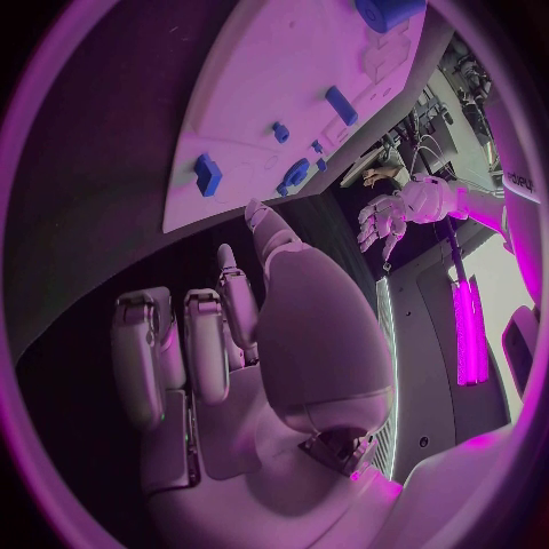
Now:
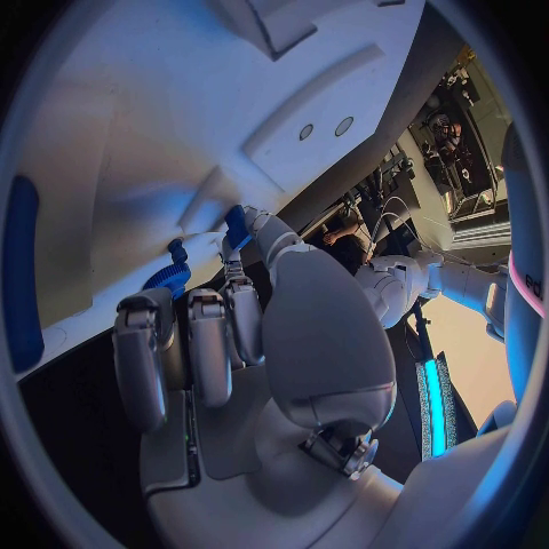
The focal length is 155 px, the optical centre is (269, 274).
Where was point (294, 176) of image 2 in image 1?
[361, 117]
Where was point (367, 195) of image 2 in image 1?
[404, 136]
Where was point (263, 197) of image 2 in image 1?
[347, 127]
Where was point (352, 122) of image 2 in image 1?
[389, 89]
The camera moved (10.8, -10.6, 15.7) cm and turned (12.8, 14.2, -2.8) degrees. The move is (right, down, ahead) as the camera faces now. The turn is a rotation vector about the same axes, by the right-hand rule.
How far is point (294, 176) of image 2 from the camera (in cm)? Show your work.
Match in image 1: (361, 117)
Lens distortion: too large to triangulate
Depth ≈ 16.1 cm
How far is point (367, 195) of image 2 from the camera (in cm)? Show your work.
Match in image 1: (404, 136)
Lens distortion: too large to triangulate
Depth ≈ 64.5 cm
